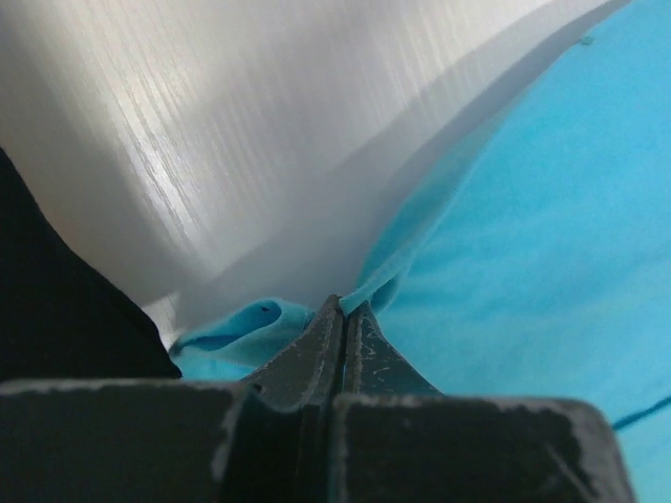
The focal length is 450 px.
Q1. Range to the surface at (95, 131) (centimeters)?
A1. ~14.0 cm

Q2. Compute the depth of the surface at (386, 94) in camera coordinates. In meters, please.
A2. ~0.149 m

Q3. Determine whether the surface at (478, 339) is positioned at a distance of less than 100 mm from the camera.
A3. No

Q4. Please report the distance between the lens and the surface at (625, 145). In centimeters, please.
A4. ~16.7 cm

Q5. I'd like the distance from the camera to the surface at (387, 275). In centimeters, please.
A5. ~15.8 cm

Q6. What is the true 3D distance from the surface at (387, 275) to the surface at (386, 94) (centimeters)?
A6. ~6.1 cm

